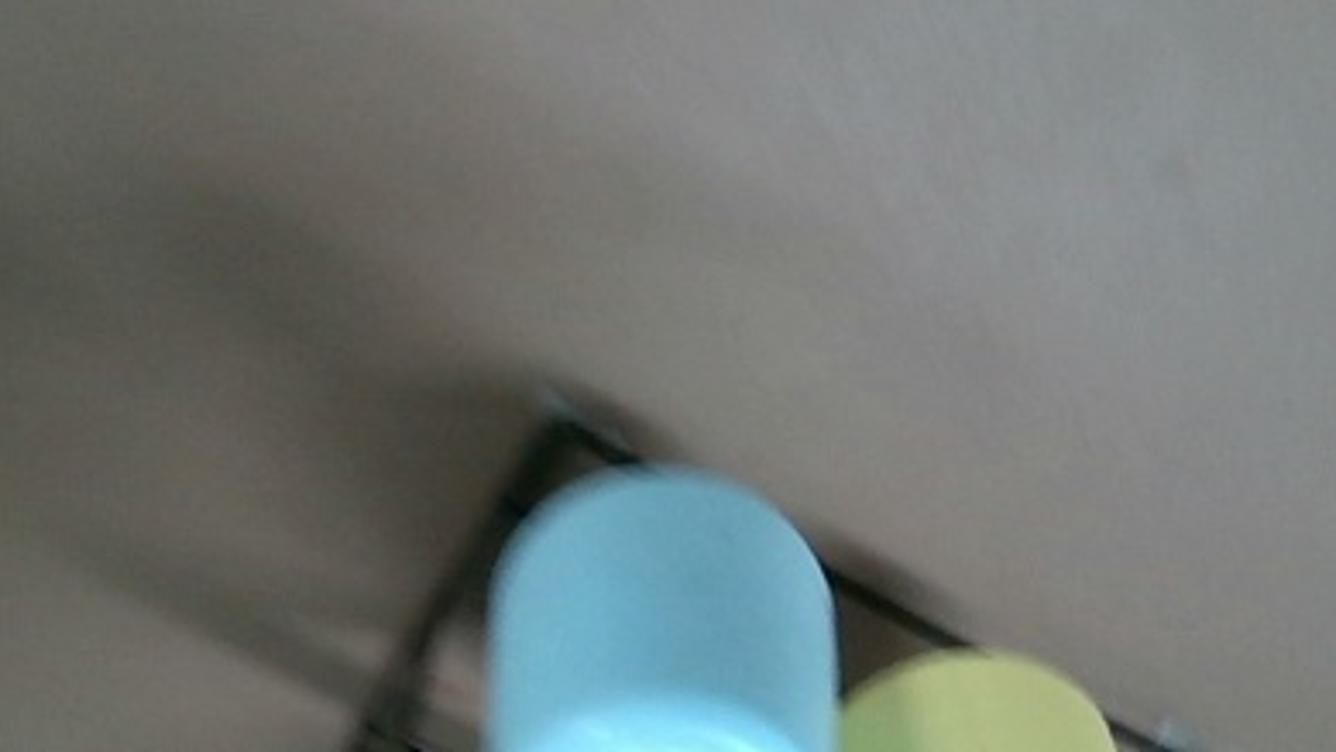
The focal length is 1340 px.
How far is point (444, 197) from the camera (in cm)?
35.4
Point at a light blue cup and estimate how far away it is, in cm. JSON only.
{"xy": [657, 729], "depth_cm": 22.1}
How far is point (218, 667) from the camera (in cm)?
38.2
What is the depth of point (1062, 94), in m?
0.35
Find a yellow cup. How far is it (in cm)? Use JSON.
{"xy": [987, 739], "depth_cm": 28.4}
